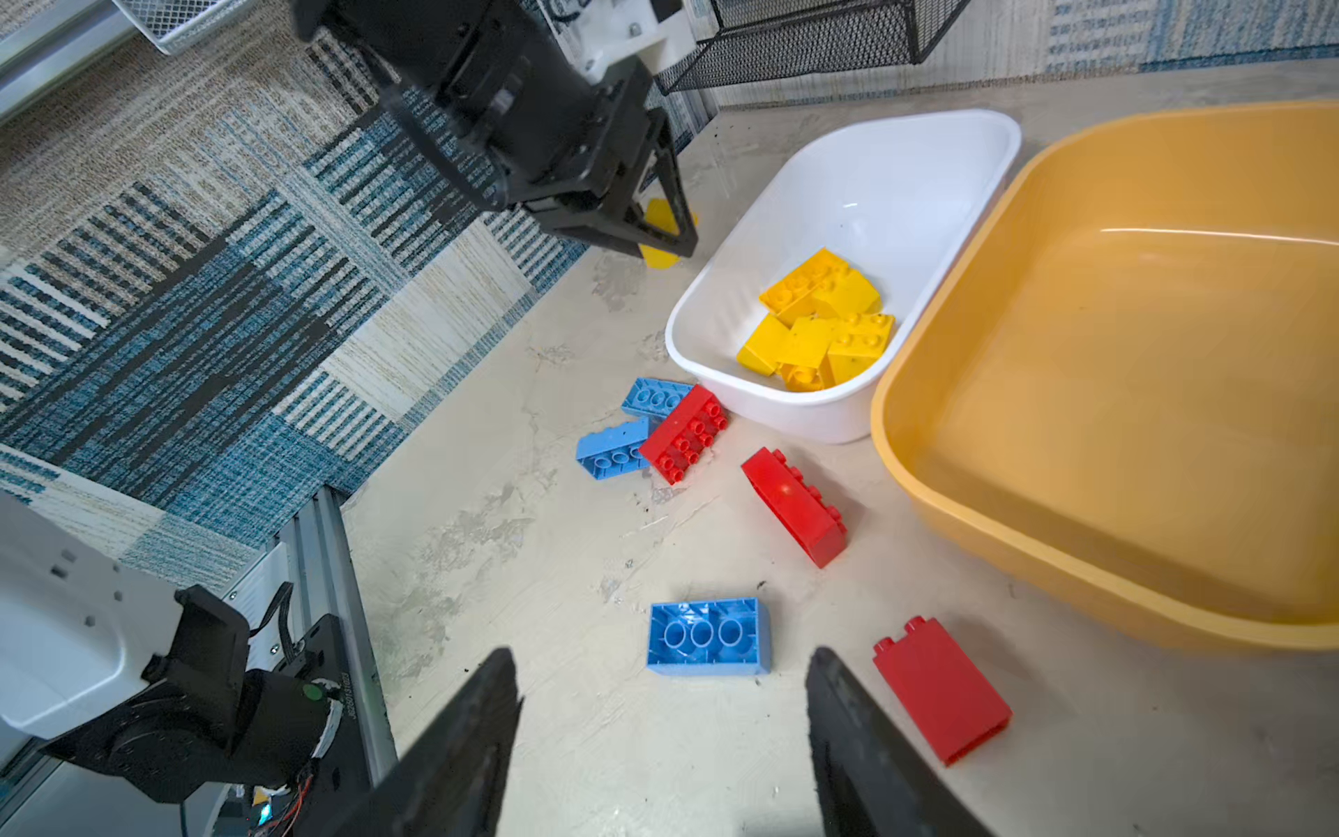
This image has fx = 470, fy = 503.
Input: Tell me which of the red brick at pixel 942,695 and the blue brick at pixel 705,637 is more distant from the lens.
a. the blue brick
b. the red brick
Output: a
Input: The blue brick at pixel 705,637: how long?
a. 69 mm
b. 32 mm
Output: a
